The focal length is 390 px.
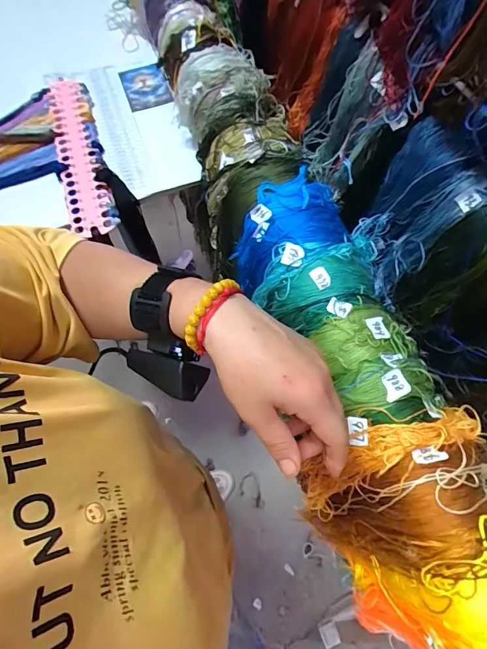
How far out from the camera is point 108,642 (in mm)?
202

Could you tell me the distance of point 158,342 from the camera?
0.990ft

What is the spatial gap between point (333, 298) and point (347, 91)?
27.9cm

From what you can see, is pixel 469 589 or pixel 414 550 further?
pixel 414 550

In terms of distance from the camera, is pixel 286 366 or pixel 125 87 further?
pixel 125 87

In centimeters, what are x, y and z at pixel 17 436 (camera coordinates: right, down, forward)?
(-12.2, 6.0, 20.9)

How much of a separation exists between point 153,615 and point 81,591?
0.05 m

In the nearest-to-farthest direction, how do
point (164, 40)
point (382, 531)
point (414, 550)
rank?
point (414, 550)
point (382, 531)
point (164, 40)

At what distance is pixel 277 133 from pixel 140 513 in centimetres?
41.6

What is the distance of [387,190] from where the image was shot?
458 mm

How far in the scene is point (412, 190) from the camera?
0.42 metres

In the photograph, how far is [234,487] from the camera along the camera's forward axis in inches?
50.66

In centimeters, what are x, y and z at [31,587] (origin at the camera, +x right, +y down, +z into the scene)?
(-9.8, 12.1, 17.8)

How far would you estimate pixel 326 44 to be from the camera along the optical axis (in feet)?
1.56

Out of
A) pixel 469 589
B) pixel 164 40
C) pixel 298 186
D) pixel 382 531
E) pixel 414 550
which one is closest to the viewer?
pixel 469 589

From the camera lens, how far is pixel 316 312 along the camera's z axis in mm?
374

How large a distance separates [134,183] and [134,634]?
513 millimetres

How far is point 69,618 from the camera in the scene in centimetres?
19.1

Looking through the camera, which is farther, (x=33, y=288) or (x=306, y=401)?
(x=33, y=288)

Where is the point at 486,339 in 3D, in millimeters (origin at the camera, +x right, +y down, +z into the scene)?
(248, 15, 394)

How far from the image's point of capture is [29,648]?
172 mm

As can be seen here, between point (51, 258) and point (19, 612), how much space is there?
0.741 ft

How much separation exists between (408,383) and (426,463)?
0.07m
